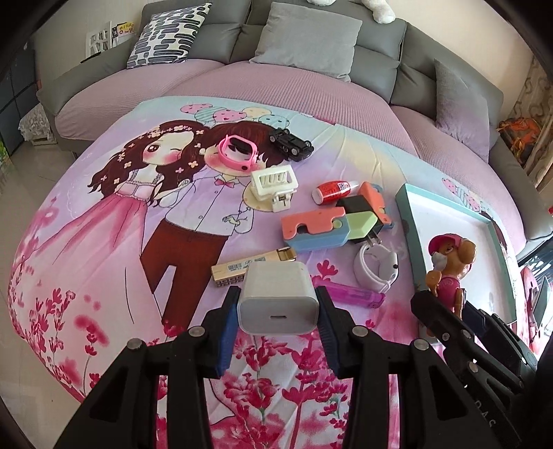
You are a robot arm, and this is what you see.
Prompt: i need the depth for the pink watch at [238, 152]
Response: 29.1 centimetres

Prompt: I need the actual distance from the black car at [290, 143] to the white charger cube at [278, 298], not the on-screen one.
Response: 24.9 centimetres

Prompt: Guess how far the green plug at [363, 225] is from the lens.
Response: 20.7 centimetres

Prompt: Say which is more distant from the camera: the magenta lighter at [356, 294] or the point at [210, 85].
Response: the point at [210, 85]

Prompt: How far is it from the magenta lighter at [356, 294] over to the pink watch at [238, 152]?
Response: 24.5 centimetres

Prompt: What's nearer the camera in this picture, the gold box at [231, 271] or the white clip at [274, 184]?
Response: the gold box

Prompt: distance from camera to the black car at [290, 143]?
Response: 28.6 centimetres

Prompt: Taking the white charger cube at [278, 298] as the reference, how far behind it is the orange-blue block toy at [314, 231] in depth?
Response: 10.9 centimetres

